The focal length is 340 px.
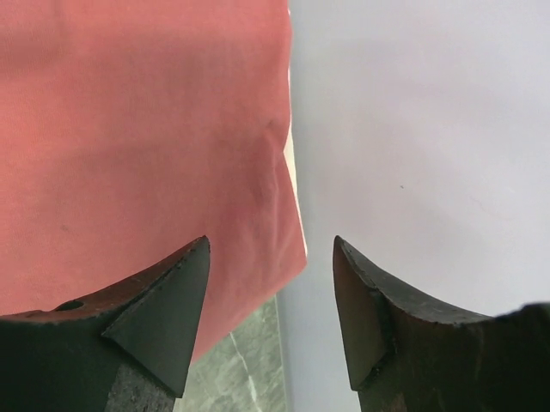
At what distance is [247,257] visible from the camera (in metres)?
0.214

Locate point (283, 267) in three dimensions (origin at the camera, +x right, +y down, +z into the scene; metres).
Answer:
(0.001, 0.045, 0.242)

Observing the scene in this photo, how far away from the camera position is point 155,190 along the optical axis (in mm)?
172

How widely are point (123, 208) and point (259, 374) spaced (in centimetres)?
22.9

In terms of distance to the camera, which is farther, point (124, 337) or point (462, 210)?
point (462, 210)

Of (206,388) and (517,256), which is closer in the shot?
(517,256)

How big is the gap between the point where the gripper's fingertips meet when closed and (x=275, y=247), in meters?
0.081

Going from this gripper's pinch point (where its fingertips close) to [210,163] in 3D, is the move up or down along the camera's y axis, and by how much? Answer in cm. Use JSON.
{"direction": "up", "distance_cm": 4.1}

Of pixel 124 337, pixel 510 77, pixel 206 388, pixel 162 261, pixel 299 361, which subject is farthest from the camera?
pixel 299 361

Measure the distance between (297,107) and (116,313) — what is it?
0.237 m

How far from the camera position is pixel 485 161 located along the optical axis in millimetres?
189

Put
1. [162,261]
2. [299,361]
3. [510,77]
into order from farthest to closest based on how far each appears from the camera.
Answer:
[299,361], [510,77], [162,261]

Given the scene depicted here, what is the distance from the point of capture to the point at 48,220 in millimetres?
140

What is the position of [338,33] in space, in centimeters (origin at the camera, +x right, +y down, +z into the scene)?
(3.9, -12.0, 23.5)

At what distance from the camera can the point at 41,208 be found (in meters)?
0.137

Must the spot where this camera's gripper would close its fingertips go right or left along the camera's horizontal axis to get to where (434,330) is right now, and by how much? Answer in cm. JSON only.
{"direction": "right", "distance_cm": 2.7}

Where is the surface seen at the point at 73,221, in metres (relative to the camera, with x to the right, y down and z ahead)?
(-0.092, 0.008, 0.147)

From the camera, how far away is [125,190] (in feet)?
0.528

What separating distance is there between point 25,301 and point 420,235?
0.221 metres

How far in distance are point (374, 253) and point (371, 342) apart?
0.604 ft

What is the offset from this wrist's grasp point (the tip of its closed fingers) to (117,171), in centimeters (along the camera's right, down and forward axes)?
(-7.1, -3.4, 0.7)

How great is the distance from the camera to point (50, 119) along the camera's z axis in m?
0.133

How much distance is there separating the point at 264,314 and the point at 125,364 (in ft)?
0.803

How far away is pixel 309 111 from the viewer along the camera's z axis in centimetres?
26.9

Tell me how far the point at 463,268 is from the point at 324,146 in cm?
13.1

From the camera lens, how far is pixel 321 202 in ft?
0.933

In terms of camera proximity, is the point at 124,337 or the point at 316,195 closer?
the point at 124,337
